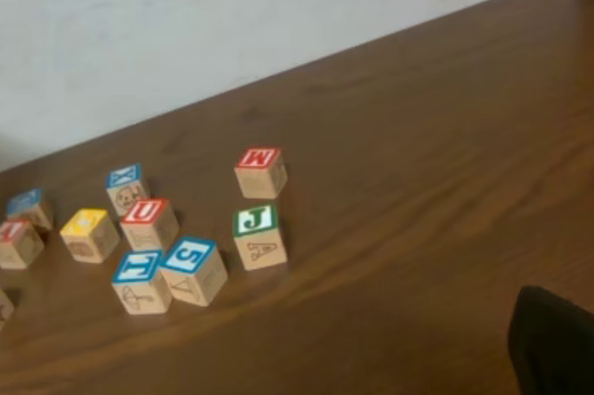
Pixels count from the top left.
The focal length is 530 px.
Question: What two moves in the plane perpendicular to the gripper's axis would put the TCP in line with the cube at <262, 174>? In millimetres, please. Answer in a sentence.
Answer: The alignment correction needed for the cube at <262, 174> in the tool frame is 20 mm to the right and 114 mm down.

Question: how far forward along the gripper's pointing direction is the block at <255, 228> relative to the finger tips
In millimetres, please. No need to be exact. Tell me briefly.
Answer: About 222 mm, forward only.

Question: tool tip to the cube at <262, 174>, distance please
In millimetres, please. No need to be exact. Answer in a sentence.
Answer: I'd put it at 316 mm.

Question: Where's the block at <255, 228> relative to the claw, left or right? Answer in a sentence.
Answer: The answer is right.

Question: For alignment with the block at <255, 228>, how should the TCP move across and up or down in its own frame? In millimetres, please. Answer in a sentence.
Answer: Move the gripper 13 mm to the right and 117 mm down.

